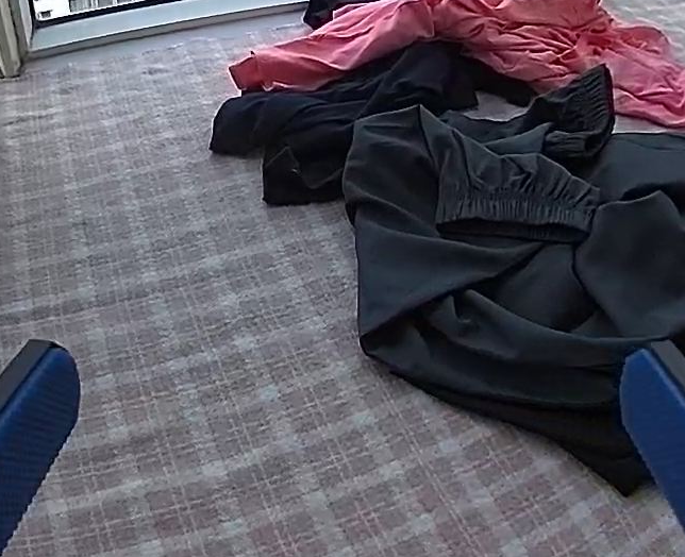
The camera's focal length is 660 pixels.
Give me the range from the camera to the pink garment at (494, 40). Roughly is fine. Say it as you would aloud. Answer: sixty-two centimetres
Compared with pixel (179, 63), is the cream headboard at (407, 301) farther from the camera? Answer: can't see any cream headboard
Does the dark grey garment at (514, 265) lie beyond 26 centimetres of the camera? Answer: yes
